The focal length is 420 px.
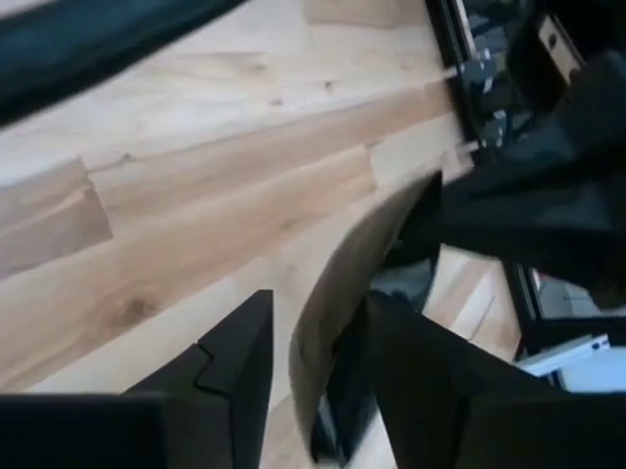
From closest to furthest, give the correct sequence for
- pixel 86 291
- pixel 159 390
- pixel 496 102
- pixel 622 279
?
pixel 159 390, pixel 622 279, pixel 86 291, pixel 496 102

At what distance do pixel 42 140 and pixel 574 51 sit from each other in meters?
0.215

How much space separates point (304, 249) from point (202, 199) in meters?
0.091

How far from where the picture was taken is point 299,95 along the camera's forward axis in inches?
13.02

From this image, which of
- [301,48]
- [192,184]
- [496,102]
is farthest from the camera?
[496,102]

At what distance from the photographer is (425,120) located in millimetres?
521

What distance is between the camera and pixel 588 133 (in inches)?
5.49

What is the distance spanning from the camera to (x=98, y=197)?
0.193 meters

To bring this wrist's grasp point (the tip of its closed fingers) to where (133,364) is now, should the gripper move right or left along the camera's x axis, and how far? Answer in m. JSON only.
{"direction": "left", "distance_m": 0.087}

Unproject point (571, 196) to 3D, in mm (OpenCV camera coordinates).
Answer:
(86, -13, 147)

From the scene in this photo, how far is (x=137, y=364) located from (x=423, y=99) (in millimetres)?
455

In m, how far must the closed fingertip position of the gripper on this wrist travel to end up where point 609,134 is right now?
0.106

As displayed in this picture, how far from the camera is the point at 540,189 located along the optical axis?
5.96 inches

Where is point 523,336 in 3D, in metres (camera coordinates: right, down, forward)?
(0.325, 0.159, 0.674)

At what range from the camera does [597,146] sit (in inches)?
5.44

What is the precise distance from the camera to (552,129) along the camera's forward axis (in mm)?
146

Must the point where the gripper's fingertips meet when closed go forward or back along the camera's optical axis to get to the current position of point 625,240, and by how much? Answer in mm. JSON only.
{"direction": "forward", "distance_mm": 30}

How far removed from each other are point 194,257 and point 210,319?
3.6 centimetres

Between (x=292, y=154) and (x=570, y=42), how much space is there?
0.616ft

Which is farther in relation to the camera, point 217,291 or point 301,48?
point 301,48

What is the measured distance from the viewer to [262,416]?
0.087 meters

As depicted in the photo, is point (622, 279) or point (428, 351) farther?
point (622, 279)

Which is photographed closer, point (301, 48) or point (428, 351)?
point (428, 351)

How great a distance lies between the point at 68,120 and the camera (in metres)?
0.188

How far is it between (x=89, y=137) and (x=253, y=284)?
0.124m

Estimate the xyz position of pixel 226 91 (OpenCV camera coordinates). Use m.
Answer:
(-0.057, -0.092, 0.270)

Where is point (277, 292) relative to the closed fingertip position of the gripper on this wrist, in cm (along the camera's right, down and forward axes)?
(-2.6, 1.8, 16.5)
